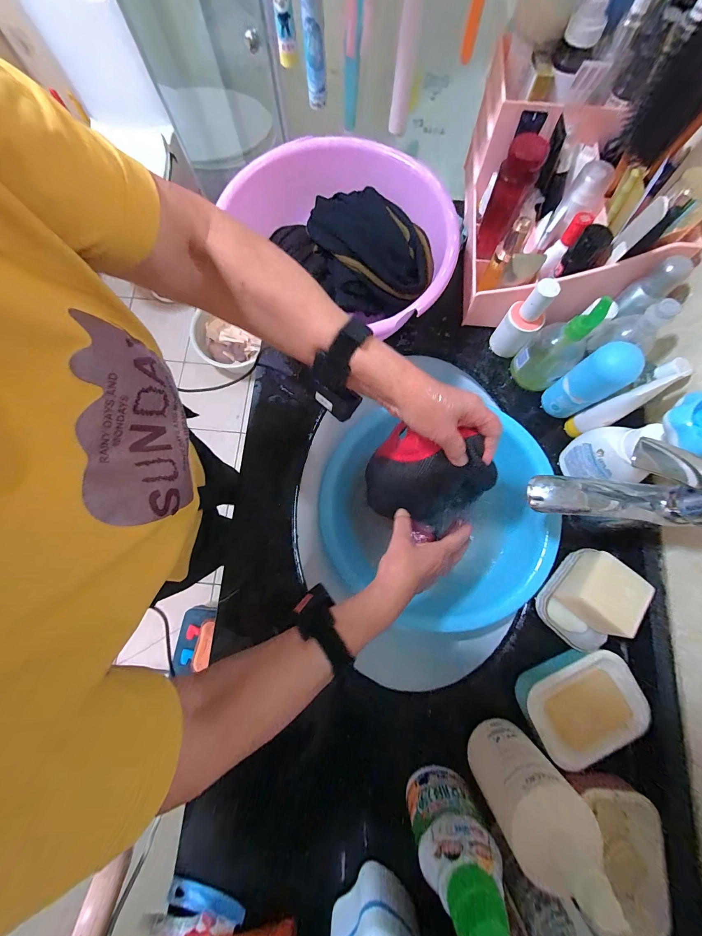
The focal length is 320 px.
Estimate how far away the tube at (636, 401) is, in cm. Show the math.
Opposite edges: (568, 435), (689, 363)
Physical span ≈ 18.3 cm
Span in pixels = √((689 − 568)² + (435 − 363)²) = 141 px
Depth = focal length × physical span ÷ span in pixels = 320 × 18.3 ÷ 141 = 41.5 cm
